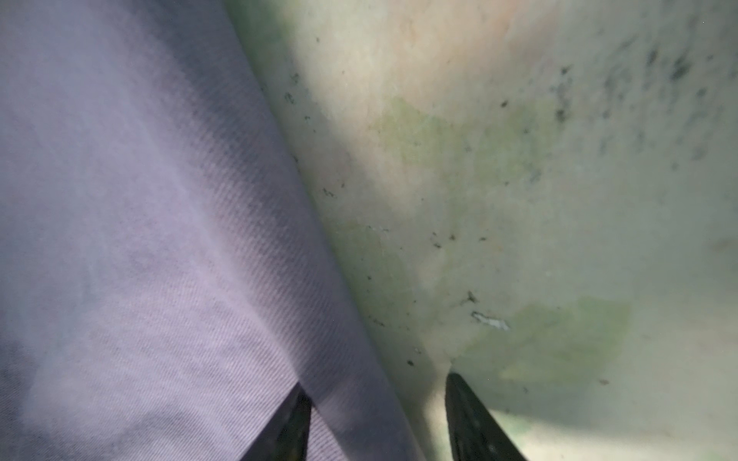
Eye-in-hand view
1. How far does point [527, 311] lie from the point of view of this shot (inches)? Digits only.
3.2
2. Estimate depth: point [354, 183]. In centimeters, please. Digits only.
8.9
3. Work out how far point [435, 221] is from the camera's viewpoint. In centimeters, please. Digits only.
8.3
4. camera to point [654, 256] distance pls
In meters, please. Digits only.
0.069
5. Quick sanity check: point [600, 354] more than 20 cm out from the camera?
No
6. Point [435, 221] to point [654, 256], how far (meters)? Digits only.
0.057
